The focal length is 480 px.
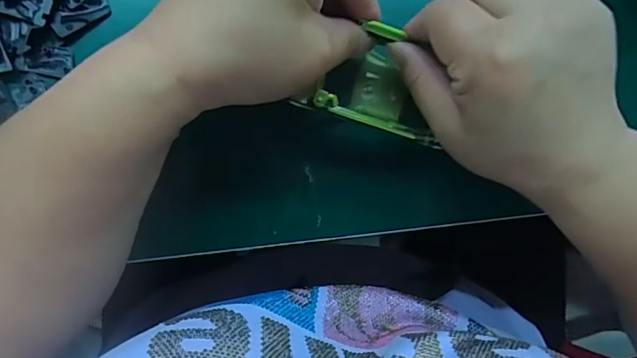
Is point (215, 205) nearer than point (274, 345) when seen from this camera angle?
No

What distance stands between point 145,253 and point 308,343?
0.11 metres

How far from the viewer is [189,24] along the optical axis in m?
0.21

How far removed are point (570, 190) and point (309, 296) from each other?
0.14 meters

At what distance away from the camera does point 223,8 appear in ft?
0.67

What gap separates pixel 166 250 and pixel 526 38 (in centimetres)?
21.4

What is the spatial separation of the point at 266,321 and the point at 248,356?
0.03 metres

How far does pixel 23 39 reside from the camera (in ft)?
0.87

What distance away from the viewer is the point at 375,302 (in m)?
0.29

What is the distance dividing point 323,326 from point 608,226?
0.15m

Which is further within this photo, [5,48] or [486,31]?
[5,48]

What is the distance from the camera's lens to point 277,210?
0.30 meters

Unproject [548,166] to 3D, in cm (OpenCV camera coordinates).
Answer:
(11.1, -0.6, 23.3)

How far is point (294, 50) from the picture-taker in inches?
8.39

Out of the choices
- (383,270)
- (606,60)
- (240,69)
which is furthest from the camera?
(383,270)

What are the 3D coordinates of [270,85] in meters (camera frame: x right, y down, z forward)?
(-0.022, -0.042, 0.221)

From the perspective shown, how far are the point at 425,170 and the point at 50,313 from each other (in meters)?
0.23

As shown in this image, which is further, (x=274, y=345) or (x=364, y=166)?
(x=364, y=166)

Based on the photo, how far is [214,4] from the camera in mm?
204

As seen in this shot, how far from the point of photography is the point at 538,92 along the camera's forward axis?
0.695 feet

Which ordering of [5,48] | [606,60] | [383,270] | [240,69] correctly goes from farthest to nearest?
[383,270] > [5,48] > [606,60] > [240,69]

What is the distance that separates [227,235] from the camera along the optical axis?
11.40 inches

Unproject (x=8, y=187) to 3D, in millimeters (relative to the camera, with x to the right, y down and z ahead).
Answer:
(-130, 4, 198)
